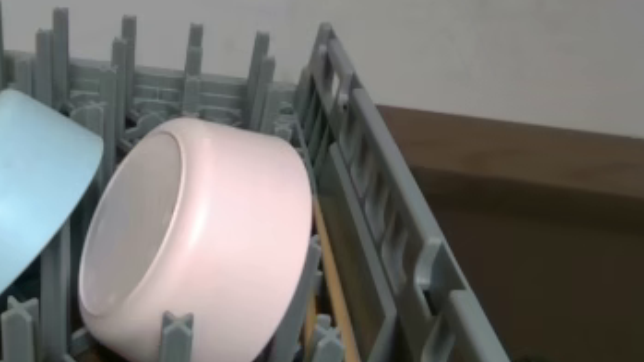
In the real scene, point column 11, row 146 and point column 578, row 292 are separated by 36.7cm, point to point.
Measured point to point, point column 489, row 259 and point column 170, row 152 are 27.7cm apart.
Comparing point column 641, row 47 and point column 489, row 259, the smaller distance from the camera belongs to point column 489, row 259.
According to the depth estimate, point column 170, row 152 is 23.2cm from the camera.
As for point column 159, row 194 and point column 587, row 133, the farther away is point column 587, row 133.
